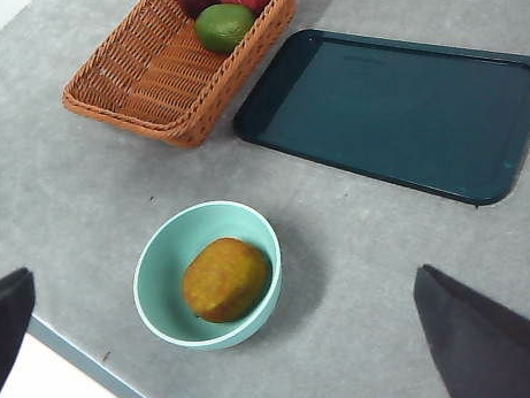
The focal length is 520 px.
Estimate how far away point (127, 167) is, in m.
0.574
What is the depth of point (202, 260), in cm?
41.8
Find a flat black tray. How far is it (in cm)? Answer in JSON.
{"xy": [399, 108], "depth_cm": 49.3}
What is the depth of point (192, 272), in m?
0.418
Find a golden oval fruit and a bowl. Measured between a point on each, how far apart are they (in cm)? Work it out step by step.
Golden oval fruit: at (225, 278), depth ≈ 40.3 cm
Bowl: at (159, 281), depth ≈ 43.4 cm
Offset in the image plane ≈ 5.6 cm
Depth offset = 43.4 - 40.3 = 3.1 cm
Straight-line distance = √(offset in the image plane² + depth offset²) = √(5.6² + 3.1²) = 6.4 cm
